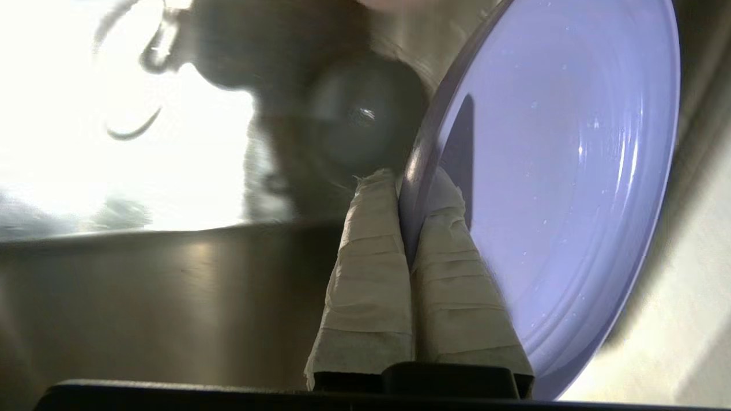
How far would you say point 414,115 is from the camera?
1.241ft

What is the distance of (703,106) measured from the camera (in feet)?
0.792

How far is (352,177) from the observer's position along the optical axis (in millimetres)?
377

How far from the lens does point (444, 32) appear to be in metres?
0.358

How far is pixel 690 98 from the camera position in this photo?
24.4cm

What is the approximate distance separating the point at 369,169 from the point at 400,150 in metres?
0.038

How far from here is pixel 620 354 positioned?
31.7cm

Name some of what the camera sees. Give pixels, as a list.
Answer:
- lilac plate (561, 171)

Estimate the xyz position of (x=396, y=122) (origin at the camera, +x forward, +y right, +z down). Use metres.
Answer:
(0.375, 0.032, -0.083)

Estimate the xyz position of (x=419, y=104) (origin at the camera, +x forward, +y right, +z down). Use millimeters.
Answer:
(377, 55, -103)

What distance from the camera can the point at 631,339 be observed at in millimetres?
318

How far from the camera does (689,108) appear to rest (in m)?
0.244
